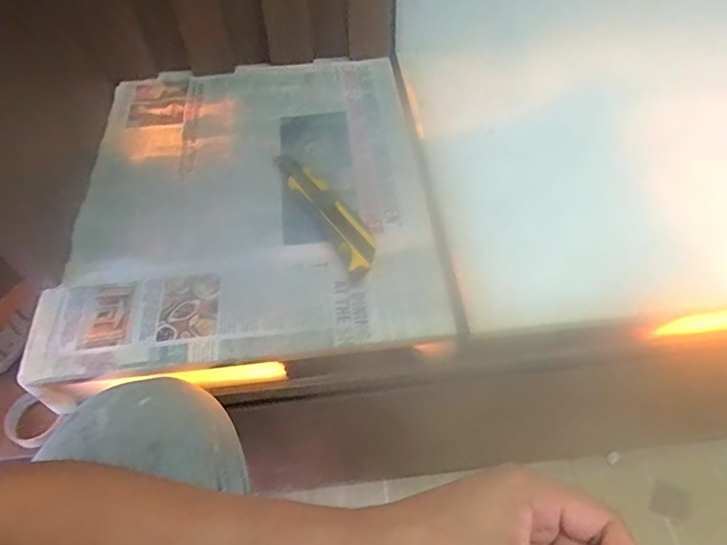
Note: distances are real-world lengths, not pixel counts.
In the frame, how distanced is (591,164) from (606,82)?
0.12 metres

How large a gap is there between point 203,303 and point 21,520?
220 mm

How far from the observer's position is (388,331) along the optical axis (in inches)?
17.20

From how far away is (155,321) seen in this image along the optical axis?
0.44 meters

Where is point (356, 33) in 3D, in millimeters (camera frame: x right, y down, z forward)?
(-9, -304, 662)

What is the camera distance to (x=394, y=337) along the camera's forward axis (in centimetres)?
43.5

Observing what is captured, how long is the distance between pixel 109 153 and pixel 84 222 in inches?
4.21

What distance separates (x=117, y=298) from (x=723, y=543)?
0.88 metres

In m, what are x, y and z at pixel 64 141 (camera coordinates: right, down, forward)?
(-0.355, -0.155, 0.617)

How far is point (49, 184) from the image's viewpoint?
71.8 cm

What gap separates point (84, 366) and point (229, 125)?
312 mm

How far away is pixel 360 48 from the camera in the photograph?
2.204ft

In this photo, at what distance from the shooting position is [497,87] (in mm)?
631

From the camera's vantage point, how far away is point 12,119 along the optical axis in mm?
505

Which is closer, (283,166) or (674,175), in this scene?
(283,166)

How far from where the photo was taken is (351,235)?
47.6cm

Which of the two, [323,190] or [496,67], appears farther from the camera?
[496,67]

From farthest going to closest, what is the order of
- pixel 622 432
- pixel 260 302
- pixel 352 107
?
pixel 622 432 > pixel 352 107 > pixel 260 302

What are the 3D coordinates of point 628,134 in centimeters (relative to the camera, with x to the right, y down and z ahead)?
(32.9, -17.1, 64.4)

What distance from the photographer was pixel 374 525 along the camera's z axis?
233 mm

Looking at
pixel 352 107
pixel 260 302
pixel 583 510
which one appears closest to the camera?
pixel 583 510

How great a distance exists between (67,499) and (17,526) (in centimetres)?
2.4
